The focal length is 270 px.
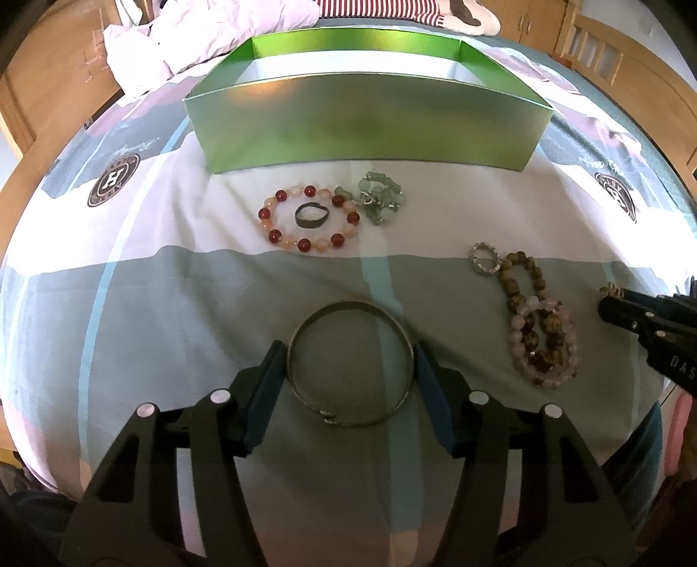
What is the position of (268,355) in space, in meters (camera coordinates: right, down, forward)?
(-0.033, 0.032, 0.103)

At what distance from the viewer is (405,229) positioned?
0.522 ft

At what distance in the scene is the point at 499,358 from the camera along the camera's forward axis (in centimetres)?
12.2

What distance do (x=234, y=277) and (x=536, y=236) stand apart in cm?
20.5

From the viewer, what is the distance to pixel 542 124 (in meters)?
0.146

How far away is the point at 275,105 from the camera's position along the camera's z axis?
0.461 feet

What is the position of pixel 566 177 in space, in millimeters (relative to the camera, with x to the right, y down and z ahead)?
(228, -105, 198)

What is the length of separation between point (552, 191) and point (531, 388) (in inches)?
7.10

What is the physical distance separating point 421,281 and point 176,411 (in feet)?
0.424

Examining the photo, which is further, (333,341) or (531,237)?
(531,237)

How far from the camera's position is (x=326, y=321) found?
0.132m

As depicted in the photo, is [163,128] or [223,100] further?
[163,128]

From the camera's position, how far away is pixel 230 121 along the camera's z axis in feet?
0.476

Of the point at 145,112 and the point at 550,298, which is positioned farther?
the point at 145,112

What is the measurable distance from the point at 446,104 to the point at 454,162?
56 millimetres

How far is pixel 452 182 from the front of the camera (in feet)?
0.593

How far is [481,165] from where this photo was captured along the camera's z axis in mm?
193

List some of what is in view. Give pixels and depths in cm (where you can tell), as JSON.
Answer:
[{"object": "open green box", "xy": [366, 127], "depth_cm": 16.2}, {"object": "dark ring", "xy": [310, 224]}, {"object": "plain metal bangle", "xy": [348, 305]}, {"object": "silver ring", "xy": [485, 268]}, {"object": "red-and-peach bead bracelet", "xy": [274, 237]}]
